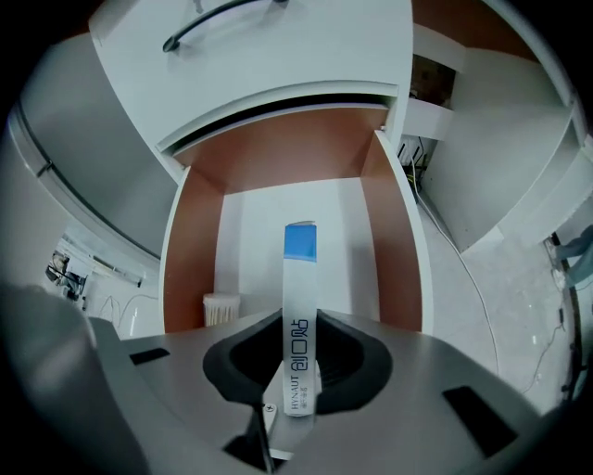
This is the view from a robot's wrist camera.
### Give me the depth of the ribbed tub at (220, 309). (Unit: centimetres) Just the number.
15.1

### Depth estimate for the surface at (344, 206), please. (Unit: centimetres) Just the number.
20.5

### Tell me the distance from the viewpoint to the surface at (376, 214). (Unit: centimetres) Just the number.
16.8

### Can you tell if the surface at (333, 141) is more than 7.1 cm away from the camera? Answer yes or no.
yes

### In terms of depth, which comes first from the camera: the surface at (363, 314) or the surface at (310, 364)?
surface at (310, 364)

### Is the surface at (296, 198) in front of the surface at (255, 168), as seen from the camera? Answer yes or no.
no

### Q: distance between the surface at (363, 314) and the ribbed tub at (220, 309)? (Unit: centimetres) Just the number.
18.4

